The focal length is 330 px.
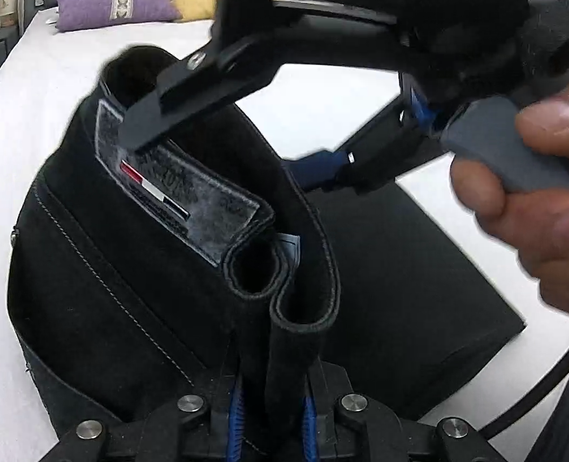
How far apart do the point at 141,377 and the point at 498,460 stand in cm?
14.7

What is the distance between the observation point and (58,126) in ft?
1.244

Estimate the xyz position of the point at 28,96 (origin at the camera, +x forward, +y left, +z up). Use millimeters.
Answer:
(431, 452, 253)

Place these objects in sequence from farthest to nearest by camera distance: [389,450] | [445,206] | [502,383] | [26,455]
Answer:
[445,206], [502,383], [26,455], [389,450]

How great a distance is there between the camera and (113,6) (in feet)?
2.572

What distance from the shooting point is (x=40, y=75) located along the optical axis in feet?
1.642

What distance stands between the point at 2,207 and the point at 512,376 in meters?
0.570

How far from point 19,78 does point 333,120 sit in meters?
0.655

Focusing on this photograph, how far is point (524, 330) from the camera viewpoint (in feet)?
1.028

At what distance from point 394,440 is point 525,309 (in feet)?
1.322

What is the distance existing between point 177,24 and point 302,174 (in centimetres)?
100.1

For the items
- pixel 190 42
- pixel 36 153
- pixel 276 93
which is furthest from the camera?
pixel 190 42

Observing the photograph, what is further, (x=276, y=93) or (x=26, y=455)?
(x=276, y=93)

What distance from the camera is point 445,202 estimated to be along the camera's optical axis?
449mm

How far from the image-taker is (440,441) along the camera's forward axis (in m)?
0.061

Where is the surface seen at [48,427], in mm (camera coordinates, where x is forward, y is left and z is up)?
(152, 158, -130)

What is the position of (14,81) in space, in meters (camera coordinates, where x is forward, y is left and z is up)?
(0.472, 0.555, 0.328)

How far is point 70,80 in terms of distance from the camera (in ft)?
1.607

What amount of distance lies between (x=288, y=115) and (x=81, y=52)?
563 millimetres

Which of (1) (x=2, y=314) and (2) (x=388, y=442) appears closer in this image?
(2) (x=388, y=442)

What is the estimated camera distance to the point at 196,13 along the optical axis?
968 mm

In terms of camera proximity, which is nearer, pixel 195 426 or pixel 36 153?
pixel 195 426

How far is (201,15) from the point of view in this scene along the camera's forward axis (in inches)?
38.50
